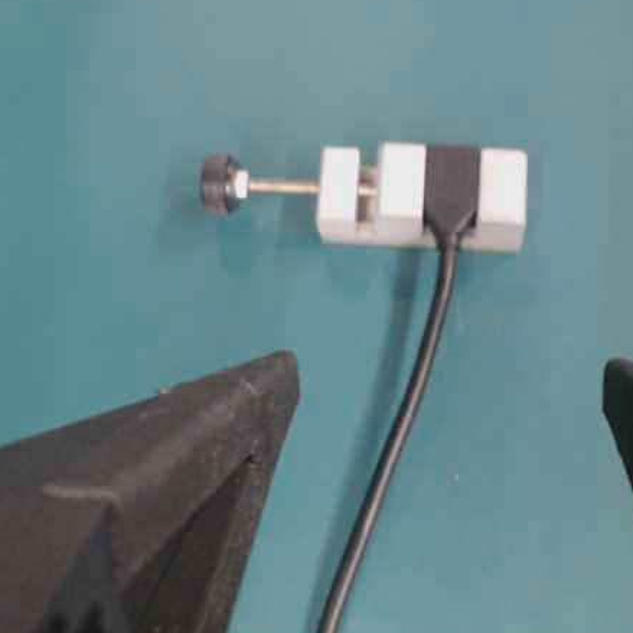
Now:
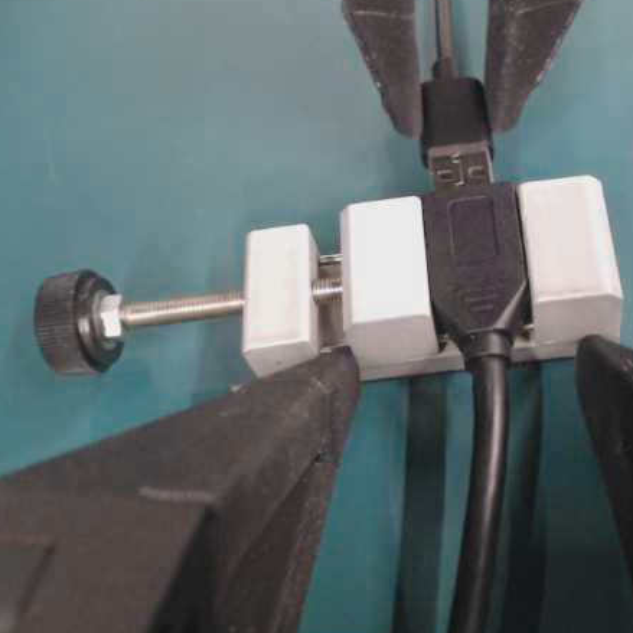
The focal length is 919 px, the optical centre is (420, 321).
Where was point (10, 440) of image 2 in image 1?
[169, 243]
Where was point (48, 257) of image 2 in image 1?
[183, 141]
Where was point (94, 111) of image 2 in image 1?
[207, 53]
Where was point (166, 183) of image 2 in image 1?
[253, 104]
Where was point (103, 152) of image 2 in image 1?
[213, 80]
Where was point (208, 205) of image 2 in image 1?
[279, 121]
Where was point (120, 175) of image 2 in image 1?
[225, 96]
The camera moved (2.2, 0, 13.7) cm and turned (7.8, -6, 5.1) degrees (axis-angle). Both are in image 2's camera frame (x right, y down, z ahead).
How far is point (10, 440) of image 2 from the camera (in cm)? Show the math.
Same point in image 1: (169, 243)
Lens distortion: small
Without the rotation = (169, 243) rotated by (-7.8, 6, -5.1) degrees = (270, 387)
Shift in x = 270 - 10 = 260 px
Pixels from centre = 270 - 420 = -150 px
Depth = (focal length * move right - pixels from centre * move ahead) / shift = (919 * 2.2 - (-150) * 13.7) / 260 = (2021.8 - (-2055)) / 260 = 4076.8 / 260 = 15.7 cm
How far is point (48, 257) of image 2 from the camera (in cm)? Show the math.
Same point in image 1: (183, 141)
Lens distortion: small
Without the rotation = (183, 141) rotated by (-7.8, 6, -5.1) degrees = (277, 287)
Shift in x = 277 - 48 = 229 px
Pixels from centre = 277 - 420 = -143 px
Depth = (focal length * move right - pixels from centre * move ahead) / shift = (919 * 2.2 - (-143) * 13.7) / 229 = (2021.8 - (-1959.1)) / 229 = 3980.9 / 229 = 17.4 cm
